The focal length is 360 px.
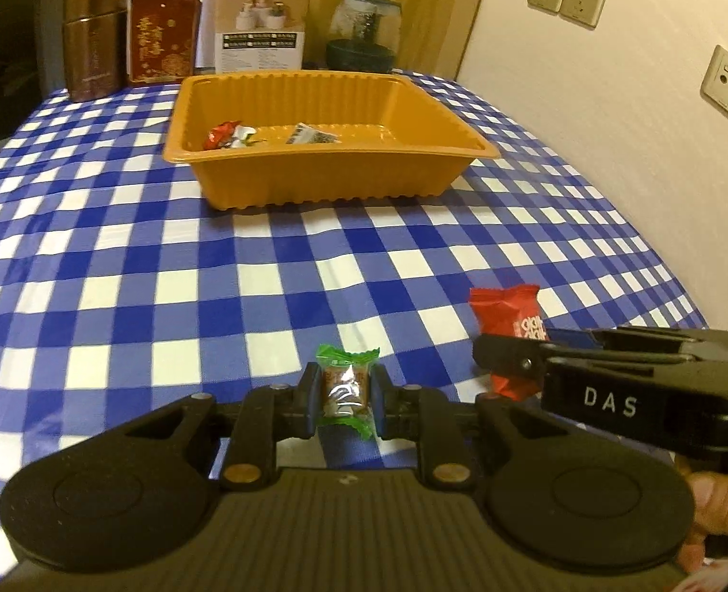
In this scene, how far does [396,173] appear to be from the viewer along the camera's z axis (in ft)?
0.935

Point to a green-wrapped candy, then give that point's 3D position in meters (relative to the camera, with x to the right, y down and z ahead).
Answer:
(346, 393), at (-0.007, 0.038, 0.135)

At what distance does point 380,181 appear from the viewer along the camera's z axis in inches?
11.42

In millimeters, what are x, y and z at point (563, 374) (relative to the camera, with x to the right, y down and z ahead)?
(72, 29, 111)

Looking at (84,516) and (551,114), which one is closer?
(84,516)

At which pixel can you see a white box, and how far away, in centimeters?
[261, 29], 39.9 centimeters

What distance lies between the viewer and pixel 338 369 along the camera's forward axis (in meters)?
0.142

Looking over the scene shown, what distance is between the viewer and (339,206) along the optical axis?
295 millimetres

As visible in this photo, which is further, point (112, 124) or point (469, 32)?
point (469, 32)

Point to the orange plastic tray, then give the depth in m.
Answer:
(328, 173), 0.264 m

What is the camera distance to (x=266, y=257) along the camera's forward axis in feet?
0.796

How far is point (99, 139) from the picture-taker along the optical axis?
0.990ft

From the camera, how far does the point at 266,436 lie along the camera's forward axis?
0.073m

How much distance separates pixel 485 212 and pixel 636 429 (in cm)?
29.3

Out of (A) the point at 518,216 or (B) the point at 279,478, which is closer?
(B) the point at 279,478

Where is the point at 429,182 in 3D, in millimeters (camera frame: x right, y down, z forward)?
(60, -103, 310)

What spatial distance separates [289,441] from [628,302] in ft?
1.140

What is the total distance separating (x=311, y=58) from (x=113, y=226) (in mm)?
549

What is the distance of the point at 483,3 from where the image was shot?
0.560m

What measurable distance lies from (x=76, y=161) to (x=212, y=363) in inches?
11.78

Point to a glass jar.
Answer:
(364, 34)
